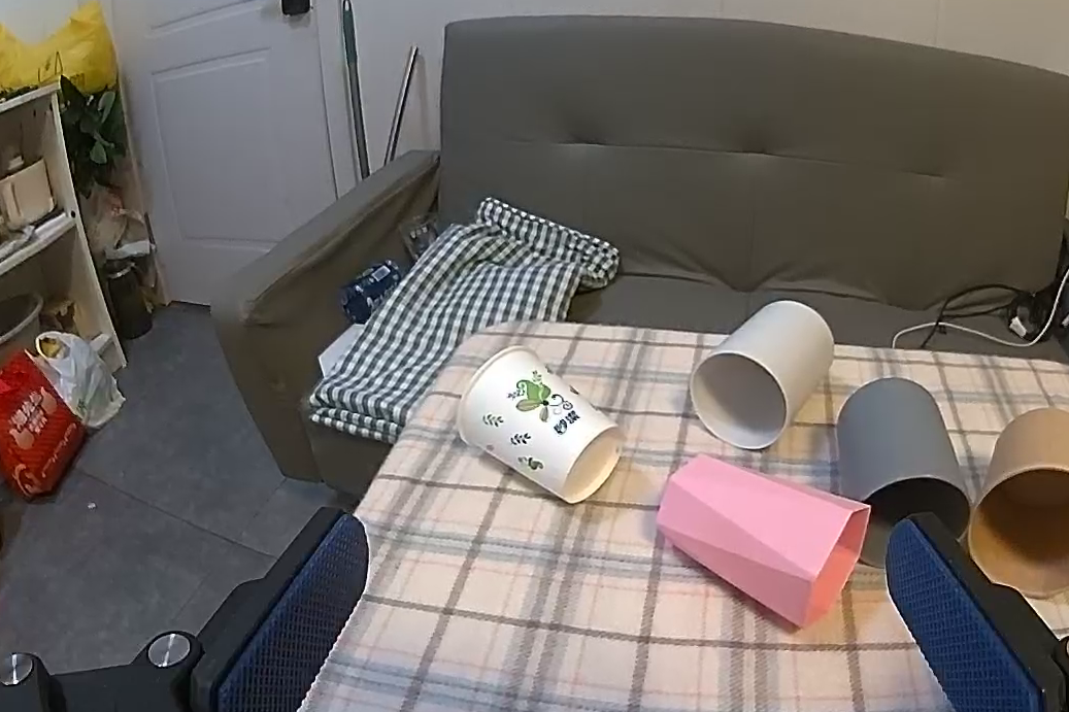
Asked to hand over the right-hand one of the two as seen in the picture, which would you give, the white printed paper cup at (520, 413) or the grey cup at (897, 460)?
The grey cup.
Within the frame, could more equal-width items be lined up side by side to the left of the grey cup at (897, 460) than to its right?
Yes.
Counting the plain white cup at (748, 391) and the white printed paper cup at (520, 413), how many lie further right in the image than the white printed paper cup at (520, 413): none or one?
One.
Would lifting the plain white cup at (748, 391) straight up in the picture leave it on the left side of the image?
No.
